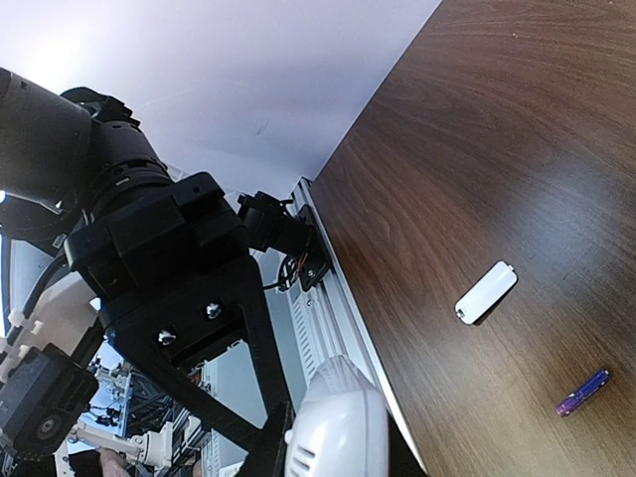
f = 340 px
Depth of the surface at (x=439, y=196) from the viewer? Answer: 0.369 m
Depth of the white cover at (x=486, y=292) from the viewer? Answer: 0.266 m
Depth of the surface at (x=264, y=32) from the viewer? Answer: 0.563 m
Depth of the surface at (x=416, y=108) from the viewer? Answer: 0.478 m
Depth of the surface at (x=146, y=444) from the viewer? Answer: 0.748 m
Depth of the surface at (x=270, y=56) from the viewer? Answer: 0.591 m
